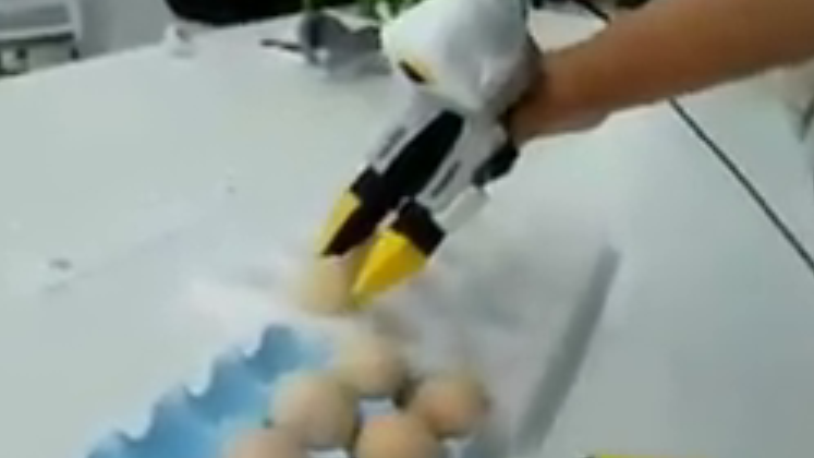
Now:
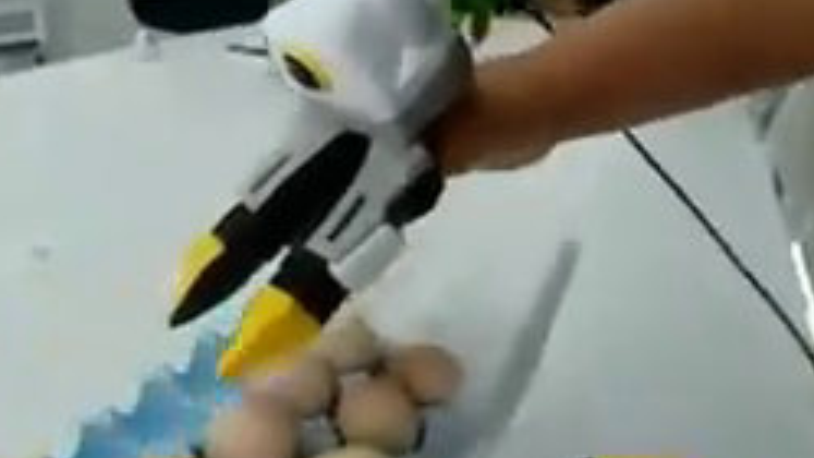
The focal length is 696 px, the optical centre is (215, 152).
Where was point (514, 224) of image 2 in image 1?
[551, 231]
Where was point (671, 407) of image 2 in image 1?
[708, 433]
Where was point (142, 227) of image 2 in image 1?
[166, 233]
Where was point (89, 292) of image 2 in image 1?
[109, 304]
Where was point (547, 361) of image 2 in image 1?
[582, 382]
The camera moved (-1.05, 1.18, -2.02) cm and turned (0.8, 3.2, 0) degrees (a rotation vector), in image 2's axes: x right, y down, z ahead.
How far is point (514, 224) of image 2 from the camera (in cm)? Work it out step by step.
In image 1: (551, 231)
Lens distortion: too large to triangulate
Depth ≈ 59.8 cm
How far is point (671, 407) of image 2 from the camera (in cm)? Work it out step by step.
In image 1: (708, 433)
Lens distortion: too large to triangulate
Depth ≈ 34.1 cm
